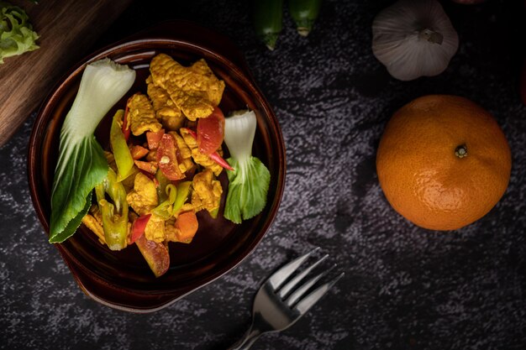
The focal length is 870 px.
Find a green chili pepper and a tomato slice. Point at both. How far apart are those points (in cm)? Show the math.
Green chili pepper: at (113, 211), depth ≈ 53.3 cm
Tomato slice: at (211, 132), depth ≈ 52.3 cm
Difference across the image ≈ 7.8 cm
Depth difference = 53.3 - 52.3 = 1.0 cm
Distance = √(difference across the image² + depth difference²) = √(7.8² + 1.0²) = 7.9 cm
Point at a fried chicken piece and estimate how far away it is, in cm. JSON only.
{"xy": [187, 86], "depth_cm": 52.0}
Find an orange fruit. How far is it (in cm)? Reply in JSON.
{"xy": [442, 162], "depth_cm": 52.7}
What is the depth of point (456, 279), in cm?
60.3
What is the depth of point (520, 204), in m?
0.598
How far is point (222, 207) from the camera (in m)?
0.556
